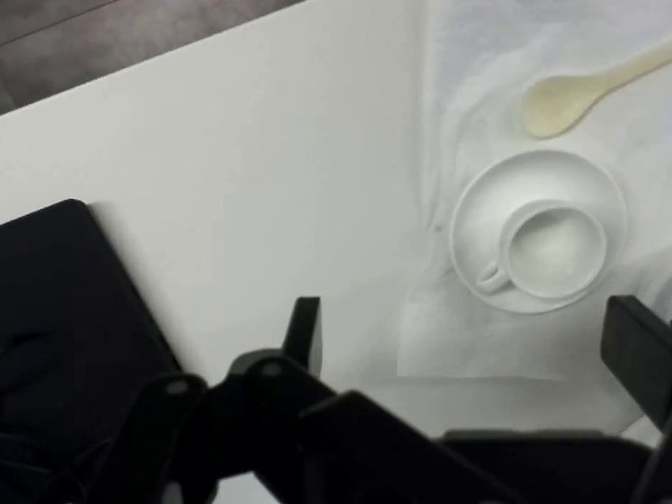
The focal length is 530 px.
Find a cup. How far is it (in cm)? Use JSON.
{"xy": [549, 261], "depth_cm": 36.9}
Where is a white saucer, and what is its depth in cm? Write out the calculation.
Position in the image: (546, 173)
Edge pixels: (452, 260), (624, 203)
Size in pixels = √((624 − 452)² + (260 − 203)²) = 181 px
Physical size ≈ 11.8 cm
Distance from the camera = focal length × physical size / size in pixels = 530 × 11.8 / 181 = 34.6 cm
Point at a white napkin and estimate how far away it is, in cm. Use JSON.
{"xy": [514, 34], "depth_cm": 33.0}
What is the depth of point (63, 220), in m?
0.362
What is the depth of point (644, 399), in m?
0.137
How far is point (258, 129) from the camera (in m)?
0.354
